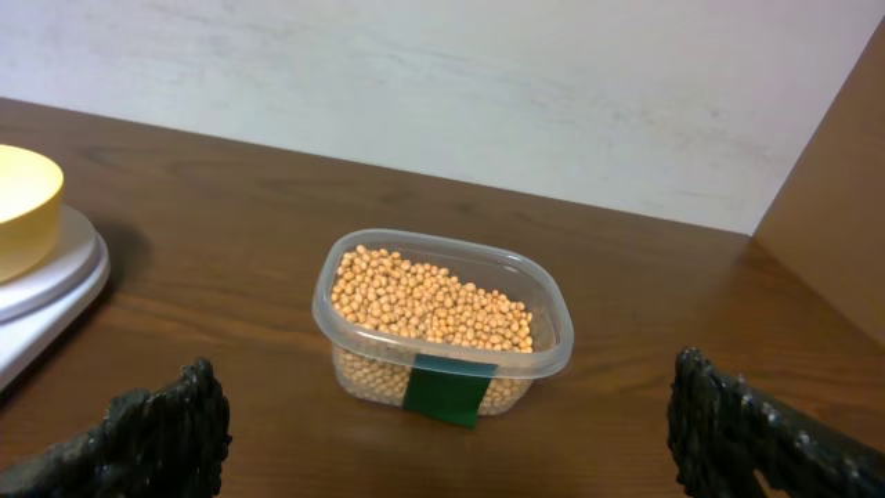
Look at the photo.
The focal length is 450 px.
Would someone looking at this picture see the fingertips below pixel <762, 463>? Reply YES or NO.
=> NO.
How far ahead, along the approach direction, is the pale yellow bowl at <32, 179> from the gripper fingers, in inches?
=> I'd say 7.9 inches.
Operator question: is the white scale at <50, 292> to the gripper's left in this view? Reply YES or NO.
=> YES
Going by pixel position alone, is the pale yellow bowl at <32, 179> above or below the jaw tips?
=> In the 2D image, the pale yellow bowl at <32, 179> is above the jaw tips.
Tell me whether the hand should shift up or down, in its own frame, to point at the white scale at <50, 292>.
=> Move the gripper down.
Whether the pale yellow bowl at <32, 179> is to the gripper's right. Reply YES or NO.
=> NO
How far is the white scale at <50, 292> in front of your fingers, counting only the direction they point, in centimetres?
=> 15.7 centimetres.
